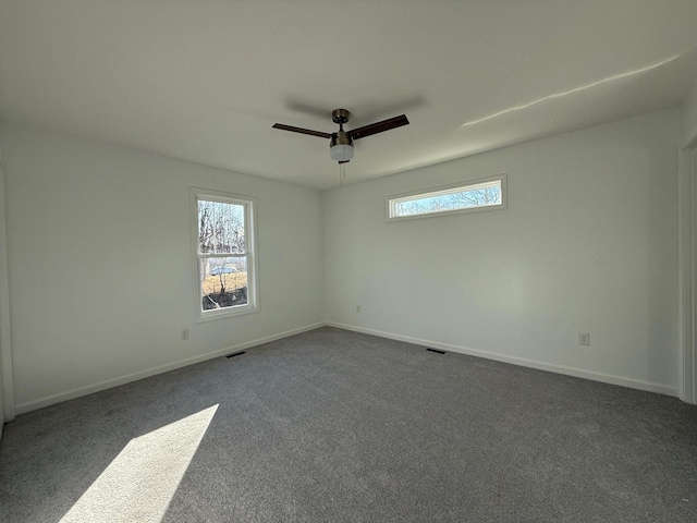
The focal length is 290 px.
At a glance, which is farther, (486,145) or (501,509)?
(486,145)

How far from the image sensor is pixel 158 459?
1.91 metres

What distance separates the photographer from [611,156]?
9.25ft

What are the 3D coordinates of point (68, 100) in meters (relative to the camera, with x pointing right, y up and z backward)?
(-2.17, 1.24, -2.23)

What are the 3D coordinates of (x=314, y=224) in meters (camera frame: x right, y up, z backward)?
(-0.63, 0.67, -5.27)

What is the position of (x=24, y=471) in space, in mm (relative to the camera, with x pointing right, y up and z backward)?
(-2042, -1321, -1818)

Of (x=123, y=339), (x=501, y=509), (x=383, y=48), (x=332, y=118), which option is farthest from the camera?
(x=123, y=339)

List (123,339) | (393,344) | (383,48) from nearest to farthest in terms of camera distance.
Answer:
(383,48), (123,339), (393,344)

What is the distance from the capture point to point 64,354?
2.78 metres

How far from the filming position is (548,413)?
2.35m

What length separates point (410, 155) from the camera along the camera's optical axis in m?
3.62

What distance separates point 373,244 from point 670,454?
12.0 feet

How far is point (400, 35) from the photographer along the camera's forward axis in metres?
1.66

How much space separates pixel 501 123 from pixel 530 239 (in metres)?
1.33

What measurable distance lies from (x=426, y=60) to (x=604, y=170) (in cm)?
230

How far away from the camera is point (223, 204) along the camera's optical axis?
4102 millimetres

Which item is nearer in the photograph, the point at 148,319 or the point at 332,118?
the point at 332,118

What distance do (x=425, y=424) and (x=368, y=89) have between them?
2600 mm

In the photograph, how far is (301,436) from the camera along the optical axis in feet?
7.00

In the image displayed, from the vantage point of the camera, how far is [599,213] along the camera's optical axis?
289 cm

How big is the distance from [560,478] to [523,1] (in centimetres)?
260

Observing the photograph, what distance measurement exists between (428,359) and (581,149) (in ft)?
9.27

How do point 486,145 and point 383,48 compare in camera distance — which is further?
point 486,145
